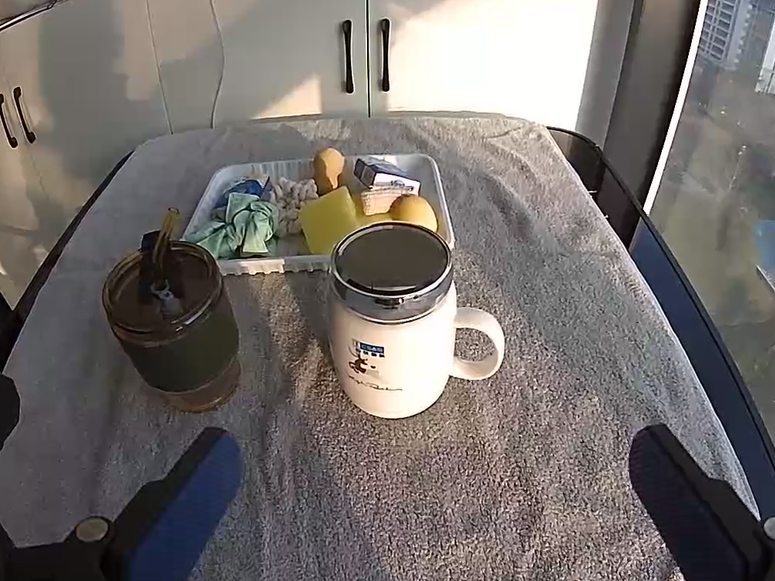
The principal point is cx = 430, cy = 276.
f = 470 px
(1) Provide the 3D position vector of the white mug in the camera's frame, axes x forward, y left, z up, in mm.
Solution: (276, 22, -11)
(2) where is the yellow sponge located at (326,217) relative to the camera? answer as x, y, z in mm, using x forward, y left, z up.
Solution: (446, 103, 75)
